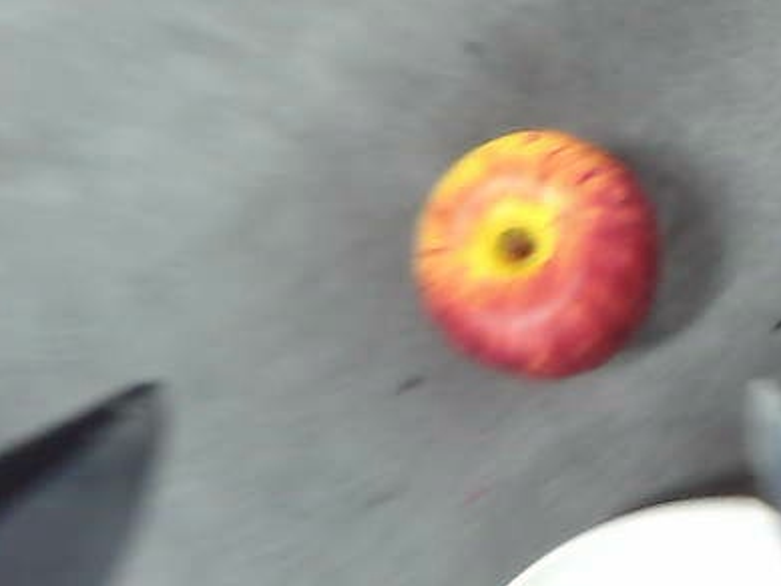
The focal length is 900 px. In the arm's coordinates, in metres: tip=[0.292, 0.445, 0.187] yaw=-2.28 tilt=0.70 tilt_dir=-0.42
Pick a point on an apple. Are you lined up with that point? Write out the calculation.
Apple: at (537, 239)
Spot straight below the gripper: (591, 463)
Error right in the image ≈ -0.007 m
Error up in the image ≈ 0.054 m
Image right, in the arm's axes = (cos(yaw), sin(yaw)) = (cos(-2.28), sin(-2.28)) = (-0.651, -0.759)
Image up, in the arm's axes = (-sin(yaw), cos(yaw)) = (0.759, -0.651)
Move = error right · image right + error up · image up = -0.007 · (-0.651, -0.759) + 0.054 · (0.759, -0.651) = (0.046, -0.030) m
Target = tip + move = (0.292, 0.445) + (0.046, -0.030) = (0.338, 0.415) m
Distance to move = √(0.046² + (-0.030)²) = 0.055 m
Lined up (within 0.02 m)? 0.055 ≥ 0.02, so no
